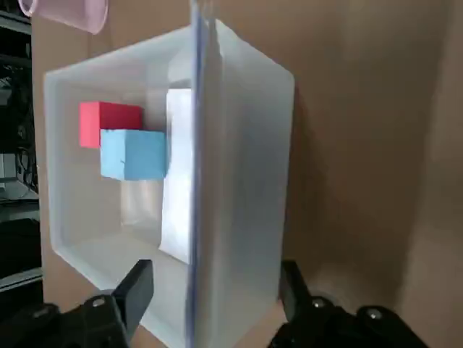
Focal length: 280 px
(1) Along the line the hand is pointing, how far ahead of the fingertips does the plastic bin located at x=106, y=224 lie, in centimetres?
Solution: 28.0 cm forward.
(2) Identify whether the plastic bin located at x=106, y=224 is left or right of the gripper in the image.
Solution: Left, that's it.
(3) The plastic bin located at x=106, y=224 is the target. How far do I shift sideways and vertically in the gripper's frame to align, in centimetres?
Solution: Go 19.7 cm left and 5.9 cm down.
